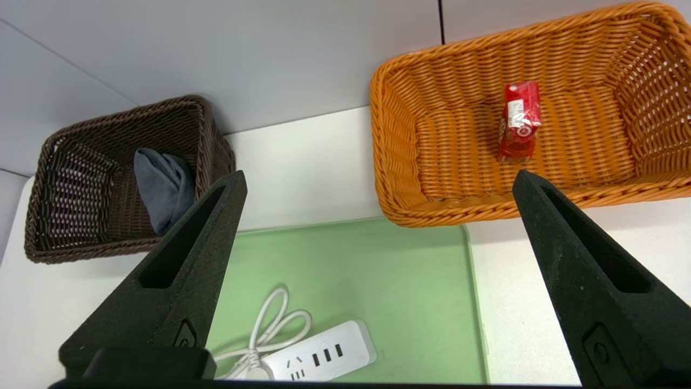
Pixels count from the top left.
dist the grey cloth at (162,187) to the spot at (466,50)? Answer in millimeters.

422 millimeters.

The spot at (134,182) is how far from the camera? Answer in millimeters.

574 millimeters.

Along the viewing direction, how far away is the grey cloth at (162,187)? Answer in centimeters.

47.9 centimeters.

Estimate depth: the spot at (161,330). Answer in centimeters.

6.3 centimeters.

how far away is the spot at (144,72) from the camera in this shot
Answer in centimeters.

41.3 centimeters.

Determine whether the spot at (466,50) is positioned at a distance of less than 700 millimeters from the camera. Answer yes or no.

Yes.

